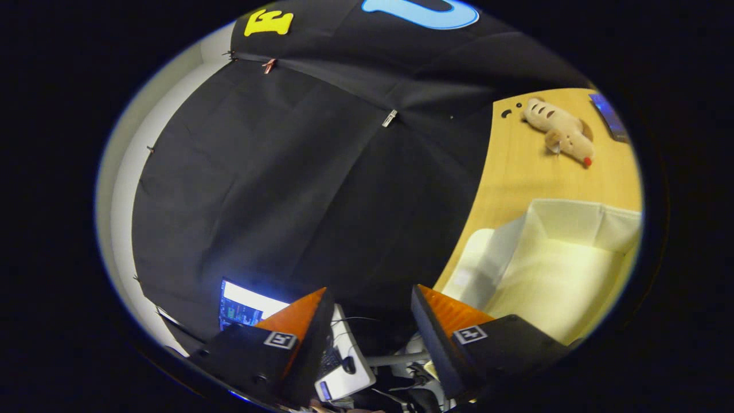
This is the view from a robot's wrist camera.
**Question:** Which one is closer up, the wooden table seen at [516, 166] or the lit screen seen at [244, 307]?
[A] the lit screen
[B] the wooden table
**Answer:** B

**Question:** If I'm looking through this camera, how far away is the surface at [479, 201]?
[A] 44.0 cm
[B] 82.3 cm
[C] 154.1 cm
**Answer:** A

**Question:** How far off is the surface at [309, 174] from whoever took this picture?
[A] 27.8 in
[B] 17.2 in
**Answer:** A

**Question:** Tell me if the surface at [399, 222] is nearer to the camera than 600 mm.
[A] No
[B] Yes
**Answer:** A

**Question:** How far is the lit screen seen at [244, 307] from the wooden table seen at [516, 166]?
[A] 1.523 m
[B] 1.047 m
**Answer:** B

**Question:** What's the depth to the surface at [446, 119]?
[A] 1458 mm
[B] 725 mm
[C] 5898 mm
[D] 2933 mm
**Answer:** B

